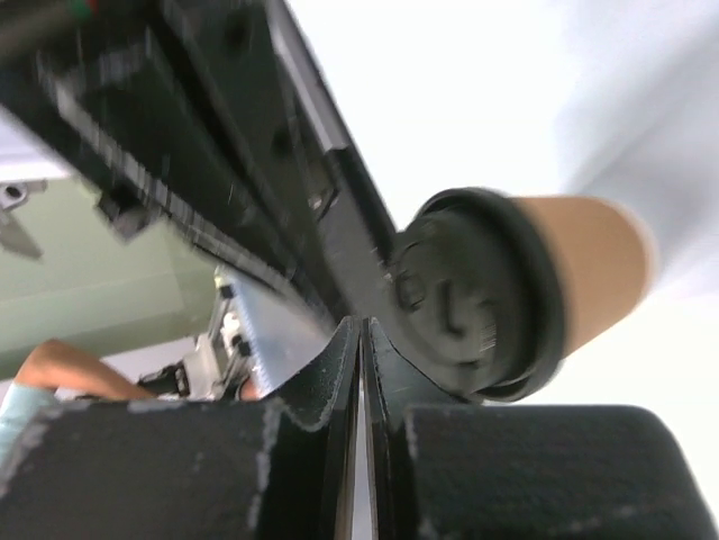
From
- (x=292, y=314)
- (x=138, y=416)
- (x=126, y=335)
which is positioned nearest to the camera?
(x=138, y=416)

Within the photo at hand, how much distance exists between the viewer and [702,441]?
19.7 centimetres

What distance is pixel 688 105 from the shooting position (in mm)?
179

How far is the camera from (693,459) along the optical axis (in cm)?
20.2

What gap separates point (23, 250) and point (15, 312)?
1.21 m

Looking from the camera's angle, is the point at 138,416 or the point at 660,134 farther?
the point at 660,134

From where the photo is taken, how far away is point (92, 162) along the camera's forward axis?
0.12 m

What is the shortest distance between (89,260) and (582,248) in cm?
215.9

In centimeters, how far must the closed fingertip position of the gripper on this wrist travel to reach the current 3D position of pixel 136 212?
9.4

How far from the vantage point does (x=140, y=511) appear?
0.03m

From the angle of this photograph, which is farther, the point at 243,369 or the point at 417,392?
the point at 243,369

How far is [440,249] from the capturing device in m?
0.17

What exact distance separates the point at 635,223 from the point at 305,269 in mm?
159

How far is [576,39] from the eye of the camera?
0.21 m

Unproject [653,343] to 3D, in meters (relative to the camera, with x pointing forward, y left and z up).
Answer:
(0.208, -0.138, -0.034)

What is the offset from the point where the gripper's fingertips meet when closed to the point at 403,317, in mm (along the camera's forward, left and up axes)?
(51, -19, -3)

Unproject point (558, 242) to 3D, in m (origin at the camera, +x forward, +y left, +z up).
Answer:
(0.158, -0.070, 0.011)

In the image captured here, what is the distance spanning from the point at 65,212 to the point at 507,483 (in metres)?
2.16

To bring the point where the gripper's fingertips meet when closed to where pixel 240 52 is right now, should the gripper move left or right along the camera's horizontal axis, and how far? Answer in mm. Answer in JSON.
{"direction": "left", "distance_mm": 29}

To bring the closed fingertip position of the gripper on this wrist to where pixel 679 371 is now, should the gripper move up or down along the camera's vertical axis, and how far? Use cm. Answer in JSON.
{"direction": "down", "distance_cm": 2.9}

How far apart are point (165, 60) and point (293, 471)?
4.00 inches

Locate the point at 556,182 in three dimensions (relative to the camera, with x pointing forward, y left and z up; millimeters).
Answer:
(237, -104, 49)

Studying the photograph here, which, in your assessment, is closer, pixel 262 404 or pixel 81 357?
pixel 262 404

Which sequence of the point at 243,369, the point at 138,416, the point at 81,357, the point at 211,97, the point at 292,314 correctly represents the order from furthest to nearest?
the point at 81,357, the point at 243,369, the point at 292,314, the point at 211,97, the point at 138,416

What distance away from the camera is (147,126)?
10.5cm

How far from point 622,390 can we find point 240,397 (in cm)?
90.5

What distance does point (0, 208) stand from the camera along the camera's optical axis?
2.684 feet
